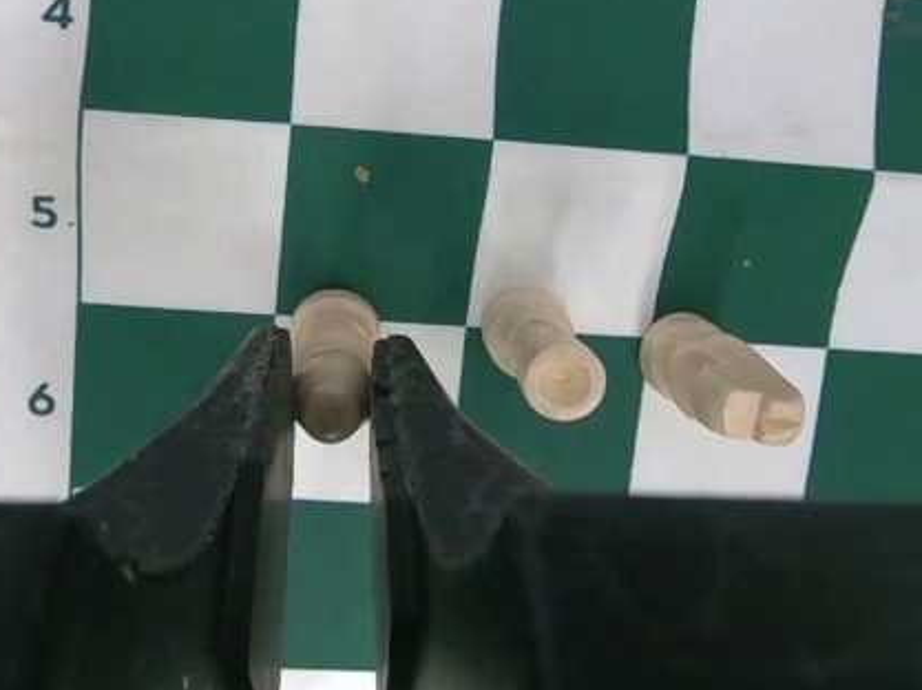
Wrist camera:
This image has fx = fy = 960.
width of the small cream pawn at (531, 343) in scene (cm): 1.2
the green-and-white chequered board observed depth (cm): 17.6
